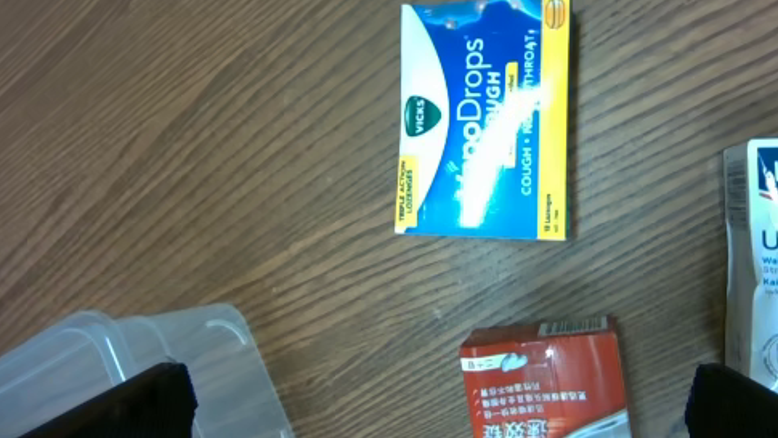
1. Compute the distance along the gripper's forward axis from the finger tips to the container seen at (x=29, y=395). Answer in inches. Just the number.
8.0
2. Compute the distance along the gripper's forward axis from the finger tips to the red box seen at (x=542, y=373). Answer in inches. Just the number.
4.1
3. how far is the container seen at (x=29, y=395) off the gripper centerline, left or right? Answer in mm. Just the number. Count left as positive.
290
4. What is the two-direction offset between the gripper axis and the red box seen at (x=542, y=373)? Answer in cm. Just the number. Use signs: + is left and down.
(-4.7, 9.1)
